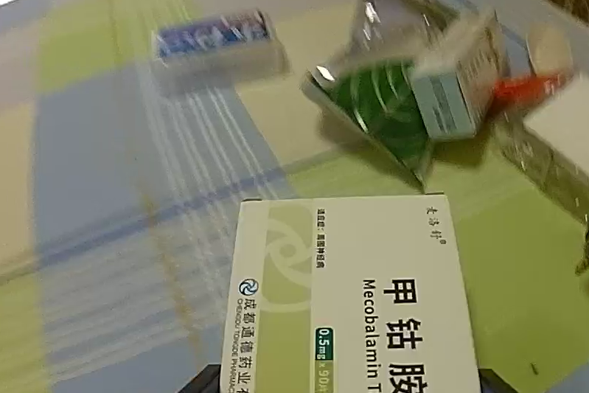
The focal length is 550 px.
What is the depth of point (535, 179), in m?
0.287
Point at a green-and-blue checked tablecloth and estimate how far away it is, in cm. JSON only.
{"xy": [82, 188], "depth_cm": 29.0}
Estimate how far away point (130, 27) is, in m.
0.423
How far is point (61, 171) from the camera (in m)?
0.301
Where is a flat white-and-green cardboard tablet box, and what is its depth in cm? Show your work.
Position in the image: (351, 357)
Edge pixels: (223, 353), (477, 368)
Size in pixels = √((477 - 223)² + (368 - 353)²) = 254 px
Actual size ≈ 6.8 cm
Depth = focal length × actual size / size in pixels = 550 × 6.8 / 254 = 14.7 cm
